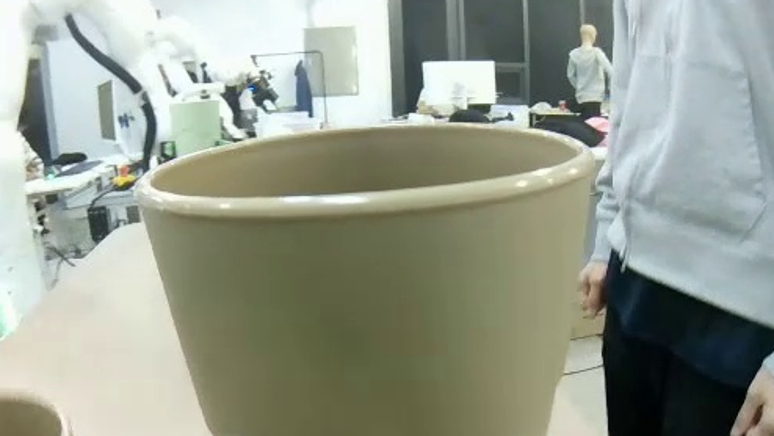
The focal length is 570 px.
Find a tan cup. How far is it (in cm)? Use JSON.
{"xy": [370, 283], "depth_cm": 6.2}
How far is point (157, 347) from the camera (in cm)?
59.6
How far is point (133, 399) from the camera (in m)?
0.497
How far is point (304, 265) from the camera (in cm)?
6.2
